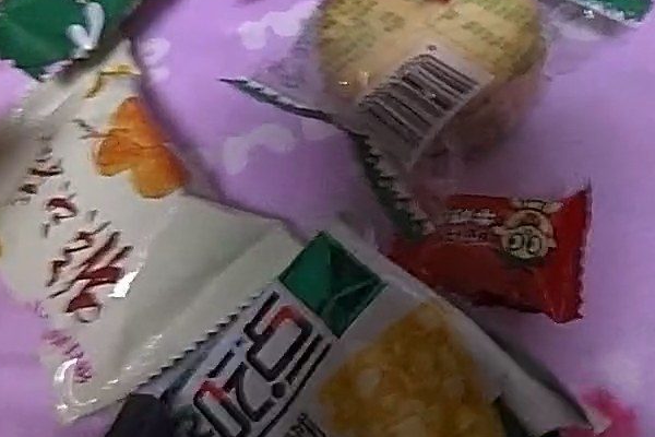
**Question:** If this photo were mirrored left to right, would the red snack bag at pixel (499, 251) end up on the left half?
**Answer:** Yes

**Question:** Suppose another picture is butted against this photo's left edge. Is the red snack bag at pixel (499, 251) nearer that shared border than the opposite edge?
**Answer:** No

